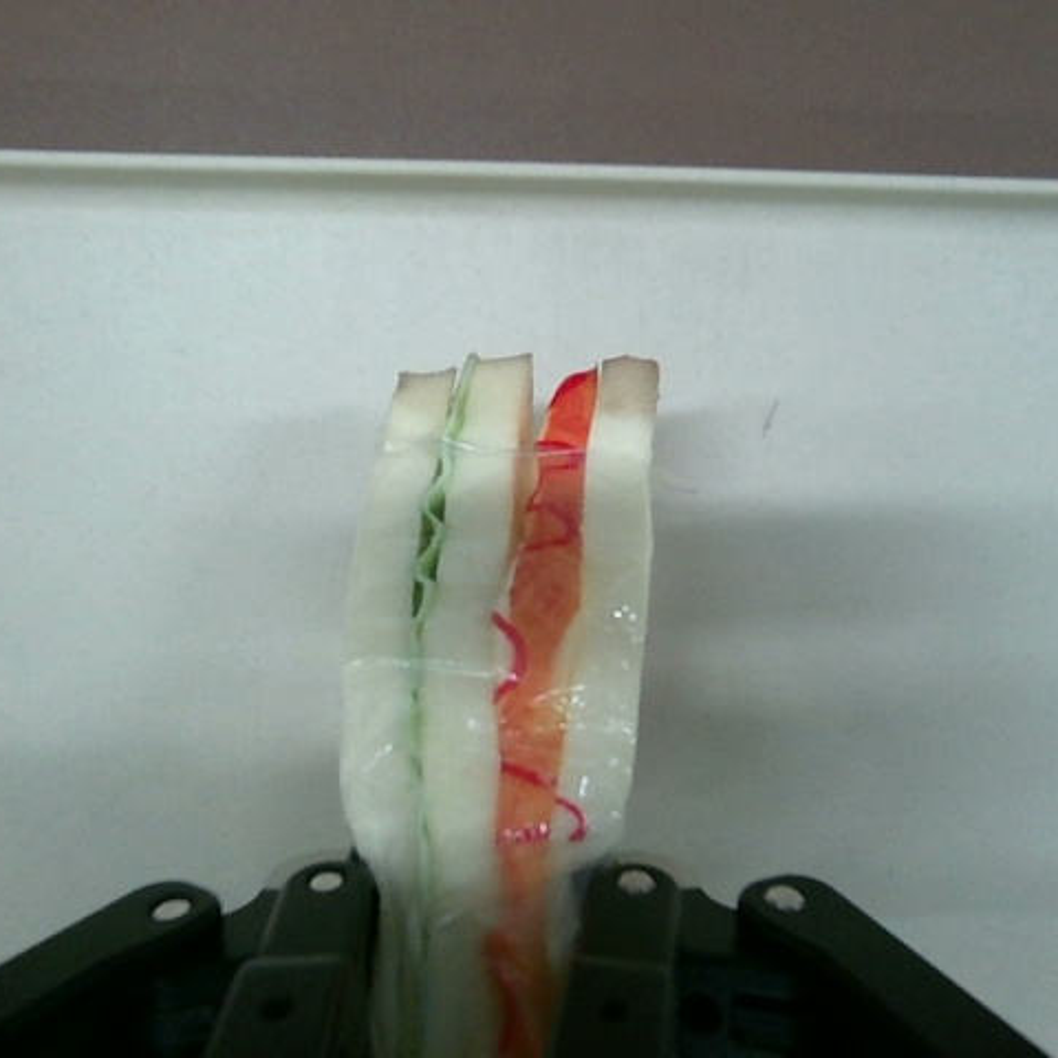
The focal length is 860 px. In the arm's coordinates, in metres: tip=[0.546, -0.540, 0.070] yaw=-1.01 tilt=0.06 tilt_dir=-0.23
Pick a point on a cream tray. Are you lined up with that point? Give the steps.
Cream tray: at (113, 441)
Going straight down, the gripper lands at: (493, 814)
Offset right in the image ≈ -0.095 m
Offset up in the image ≈ 0.071 m
Image right, in the arm's axes = (cos(yaw), sin(yaw)) = (cos(-1.01), sin(-1.01)) = (0.532, -0.847)
Image up, in the arm's axes = (-sin(yaw), cos(yaw)) = (0.847, 0.532)
Move = offset right × image right + offset up × image up = -0.095 × (0.532, -0.847) + 0.071 × (0.847, 0.532) = (0.010, 0.118) m
Target = tip + move = (0.546, -0.540) + (0.010, 0.118) = (0.556, -0.422) m
Length of the move = √(0.010² + 0.118²) = 0.118 m
Lined up (within 0.02 m)? 0.118 ≥ 0.02, so no
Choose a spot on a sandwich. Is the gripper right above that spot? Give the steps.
Sandwich: at (510, 664)
Going straight down, the gripper lands at: (493, 814)
Offset right in the image ≈ 0.005 m
Offset up in the image ≈ 0.037 m
Image right, in the arm's axes = (cos(yaw), sin(yaw)) = (cos(-1.01), sin(-1.01)) = (0.532, -0.847)
Image up, in the arm's axes = (-sin(yaw), cos(yaw)) = (0.847, 0.532)
Move = offset right × image right + offset up × image up = 0.005 × (0.532, -0.847) + 0.037 × (0.847, 0.532) = (0.034, 0.015) m
Target = tip + move = (0.546, -0.540) + (0.034, 0.015) = (0.580, -0.525) m
Length of the move = √(0.034² + 0.015²) = 0.037 m
Lined up (within 0.02 m)? 0.037 ≥ 0.02, so no
